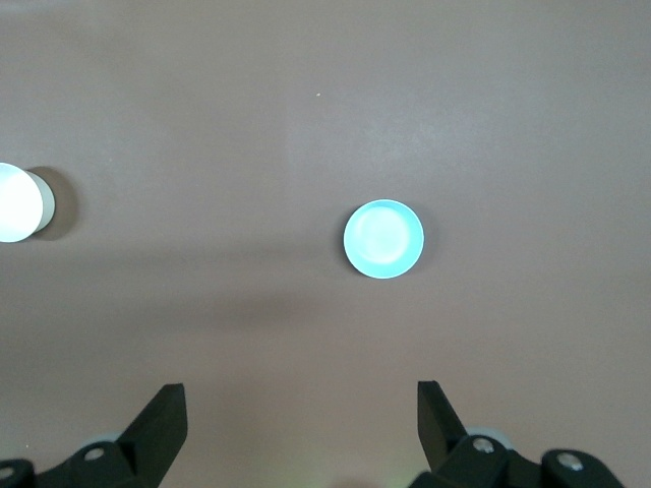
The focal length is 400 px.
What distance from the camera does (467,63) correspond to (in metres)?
0.59

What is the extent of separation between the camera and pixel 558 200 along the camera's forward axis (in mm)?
619

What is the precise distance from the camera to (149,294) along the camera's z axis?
0.66 metres

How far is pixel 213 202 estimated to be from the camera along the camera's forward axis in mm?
631

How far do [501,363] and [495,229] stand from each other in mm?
230

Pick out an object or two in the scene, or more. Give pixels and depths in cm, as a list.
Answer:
- white bowl [15, 203]: 60.6 cm
- blue bowl [383, 239]: 62.7 cm

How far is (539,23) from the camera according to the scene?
57.9cm

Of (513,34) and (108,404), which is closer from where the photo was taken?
(513,34)

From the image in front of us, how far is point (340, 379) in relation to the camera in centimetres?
67.4

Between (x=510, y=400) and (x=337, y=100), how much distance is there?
22.78 inches

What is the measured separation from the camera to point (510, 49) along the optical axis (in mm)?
586

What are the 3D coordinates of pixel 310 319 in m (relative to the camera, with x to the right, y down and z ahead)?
(-0.029, 0.124, 0.658)

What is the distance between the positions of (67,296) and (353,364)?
49.8cm

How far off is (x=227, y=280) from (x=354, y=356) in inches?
9.79

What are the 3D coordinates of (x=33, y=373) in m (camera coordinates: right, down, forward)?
(-0.517, 0.225, 0.683)

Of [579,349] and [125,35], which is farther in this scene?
[579,349]

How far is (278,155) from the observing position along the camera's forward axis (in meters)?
0.62

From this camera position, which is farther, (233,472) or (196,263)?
(233,472)
